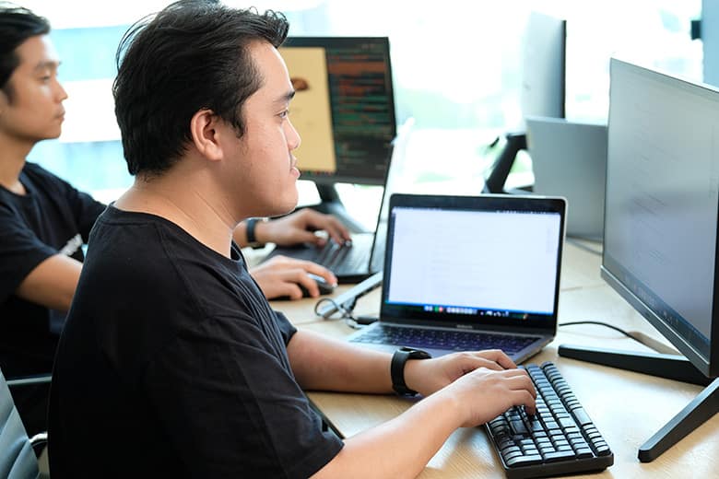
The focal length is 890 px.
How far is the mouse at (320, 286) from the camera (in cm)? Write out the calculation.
Edges: (299, 286), (333, 287)
Real span ≈ 7.6 cm
Span in the image = √((333 - 299)² + (287 - 286)²) = 34 px
Distance from the camera = focal length · real span / span in the image = 890 · 7.6 / 34 = 198.9 cm
